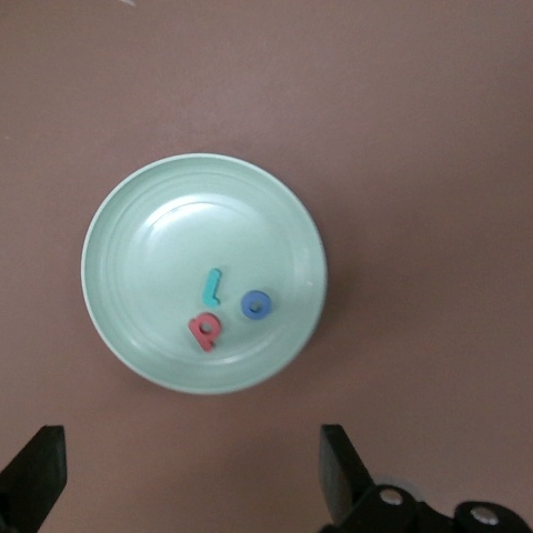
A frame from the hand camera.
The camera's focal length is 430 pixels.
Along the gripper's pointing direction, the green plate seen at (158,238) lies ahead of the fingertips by 20.5 centimeters.
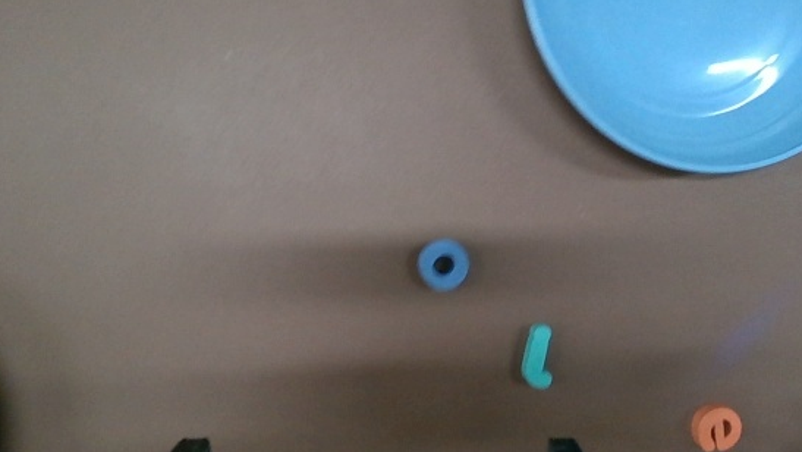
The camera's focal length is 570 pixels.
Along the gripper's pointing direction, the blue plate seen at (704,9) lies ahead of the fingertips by 14.3 centimeters.
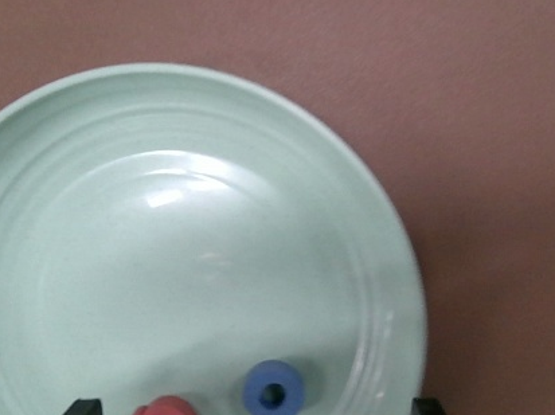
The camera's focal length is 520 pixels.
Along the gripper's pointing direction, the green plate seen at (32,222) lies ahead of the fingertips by 5.1 centimeters.
